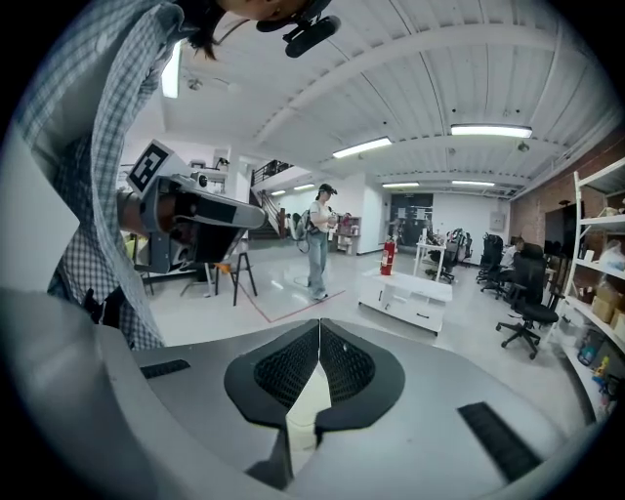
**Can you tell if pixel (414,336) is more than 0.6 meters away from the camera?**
Yes

